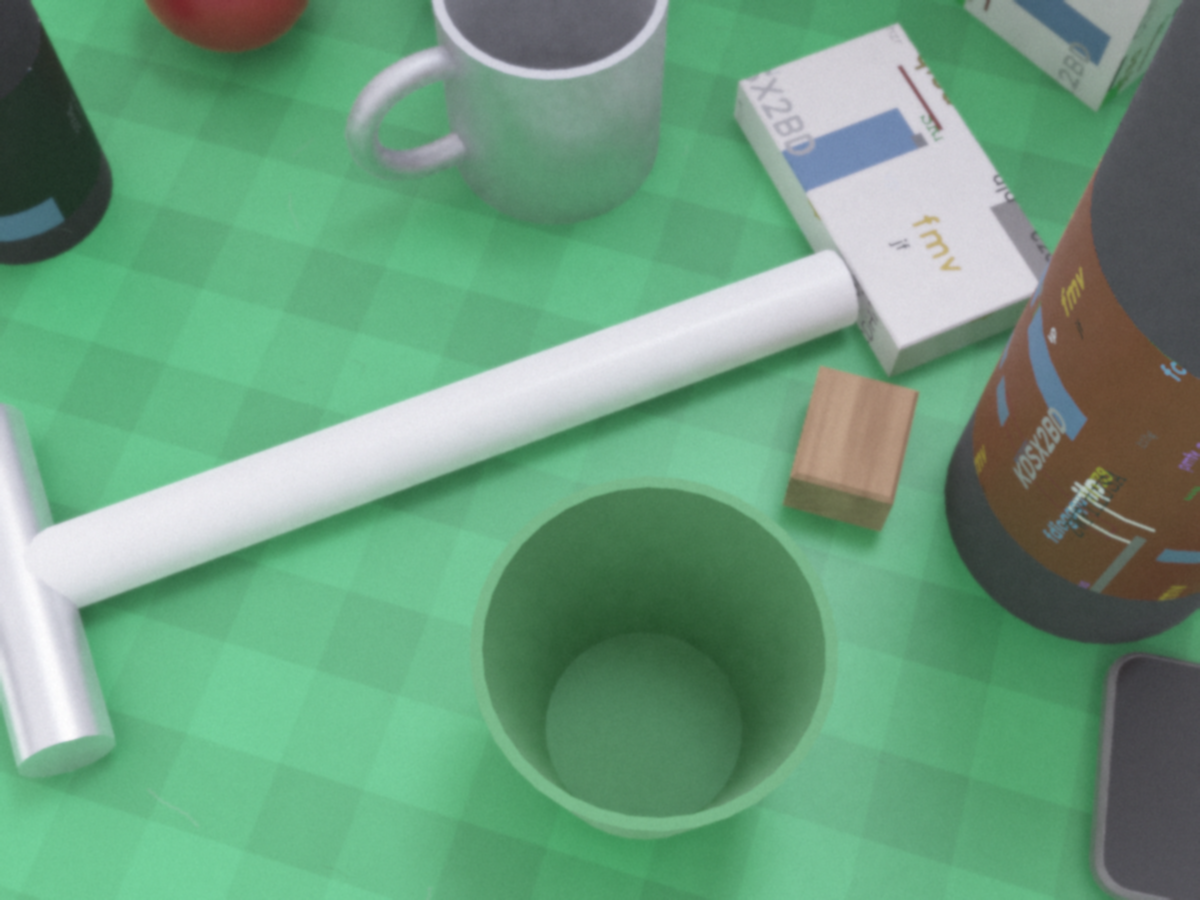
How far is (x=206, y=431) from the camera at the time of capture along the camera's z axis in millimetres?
489

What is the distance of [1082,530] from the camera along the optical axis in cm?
40.2

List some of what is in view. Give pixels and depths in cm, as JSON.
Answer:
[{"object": "block", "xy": [851, 449], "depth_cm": 46.1}, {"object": "hammer", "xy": [340, 480], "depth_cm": 45.8}]

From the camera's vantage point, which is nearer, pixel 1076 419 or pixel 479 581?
pixel 1076 419

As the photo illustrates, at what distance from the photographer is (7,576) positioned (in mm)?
441

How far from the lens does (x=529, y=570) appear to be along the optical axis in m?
0.398

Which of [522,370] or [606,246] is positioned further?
[606,246]

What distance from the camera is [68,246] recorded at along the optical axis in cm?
51.5

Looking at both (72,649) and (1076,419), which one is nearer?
(1076,419)

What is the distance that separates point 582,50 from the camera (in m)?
0.544

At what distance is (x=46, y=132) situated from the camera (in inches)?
18.61

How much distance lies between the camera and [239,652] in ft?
1.507

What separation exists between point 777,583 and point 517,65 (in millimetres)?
236

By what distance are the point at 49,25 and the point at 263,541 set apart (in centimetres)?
21.9

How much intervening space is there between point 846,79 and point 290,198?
7.56 inches

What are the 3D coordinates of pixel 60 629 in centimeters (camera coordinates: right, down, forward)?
(-15.2, 5.1, 43.8)

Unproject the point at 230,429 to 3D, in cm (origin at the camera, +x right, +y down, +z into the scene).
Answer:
(-11.7, -0.6, 49.0)

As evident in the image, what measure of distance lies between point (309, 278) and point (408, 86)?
8.0cm
